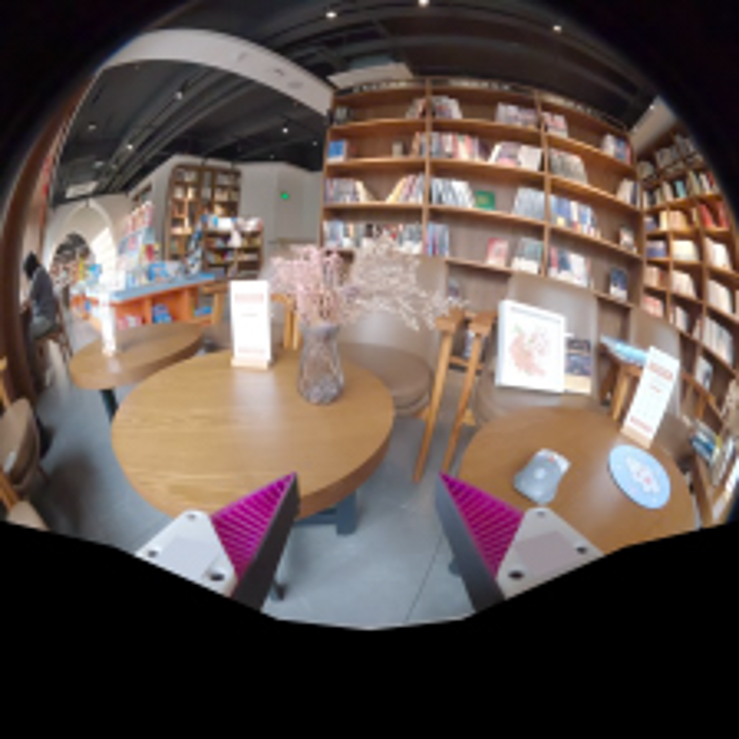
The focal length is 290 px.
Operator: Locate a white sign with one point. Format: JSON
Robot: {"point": [252, 321]}
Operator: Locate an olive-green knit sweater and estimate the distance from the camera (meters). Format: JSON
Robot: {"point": null, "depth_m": null}
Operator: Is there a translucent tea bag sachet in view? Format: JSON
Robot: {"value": false}
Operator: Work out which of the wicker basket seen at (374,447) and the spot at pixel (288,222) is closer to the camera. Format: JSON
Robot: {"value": null}
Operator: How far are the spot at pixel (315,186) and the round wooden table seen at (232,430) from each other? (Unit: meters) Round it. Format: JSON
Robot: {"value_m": 5.9}
